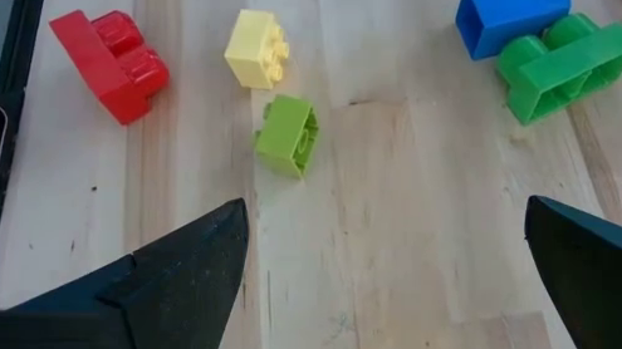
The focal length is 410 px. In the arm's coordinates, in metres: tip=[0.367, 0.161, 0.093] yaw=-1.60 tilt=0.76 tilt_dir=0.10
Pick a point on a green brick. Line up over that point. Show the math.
Green brick: at (554, 68)
Going straight down, the gripper lands at: (404, 267)
Gap right in the picture: about 0.079 m
Gap up in the picture: about 0.093 m
Picture right, in the arm's axes = (cos(yaw), sin(yaw)) = (cos(-1.60), sin(-1.60)) = (-0.029, -1.000)
Picture up, in the arm's axes = (-sin(yaw), cos(yaw)) = (1.000, -0.029)
Move = gap right * picture right + gap up * picture up = 0.079 * (-0.029, -1.000) + 0.093 * (1.000, -0.029) = (0.091, -0.082) m
Target = tip + move = (0.367, 0.161) + (0.091, -0.082) = (0.458, 0.079) m
Distance to move = sqrt(0.091^2 + (-0.082)^2) = 0.122 m
Lined up already (within 0.02 m)? 0.122 >= 0.02, so no
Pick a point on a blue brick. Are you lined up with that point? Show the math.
Blue brick: at (509, 5)
Going straight down, the gripper lands at: (404, 267)
Gap right in the picture: about 0.062 m
Gap up in the picture: about 0.134 m
Picture right, in the arm's axes = (cos(yaw), sin(yaw)) = (cos(-1.60), sin(-1.60)) = (-0.029, -1.000)
Picture up, in the arm's axes = (-sin(yaw), cos(yaw)) = (1.000, -0.029)
Move = gap right * picture right + gap up * picture up = 0.062 * (-0.029, -1.000) + 0.134 * (1.000, -0.029) = (0.132, -0.066) m
Target = tip + move = (0.367, 0.161) + (0.132, -0.066) = (0.499, 0.095) m
Distance to move = sqrt(0.132^2 + (-0.066)^2) = 0.148 m
Lined up (within 0.02 m)? 0.148 >= 0.02, so no
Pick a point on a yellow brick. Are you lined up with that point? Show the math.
Yellow brick: at (255, 54)
Going straight down, the gripper lands at: (404, 267)
Gap right in the picture: about -0.073 m
Gap up in the picture: about 0.106 m
Picture right, in the arm's axes = (cos(yaw), sin(yaw)) = (cos(-1.60), sin(-1.60)) = (-0.029, -1.000)
Picture up, in the arm's axes = (-sin(yaw), cos(yaw)) = (1.000, -0.029)
Move = gap right * picture right + gap up * picture up = -0.073 * (-0.029, -1.000) + 0.106 * (1.000, -0.029) = (0.108, 0.070) m
Target = tip + move = (0.367, 0.161) + (0.108, 0.070) = (0.475, 0.231) m
Distance to move = sqrt(0.108^2 + 0.070^2) = 0.129 m
Lined up (within 0.02 m)? 0.129 >= 0.02, so no
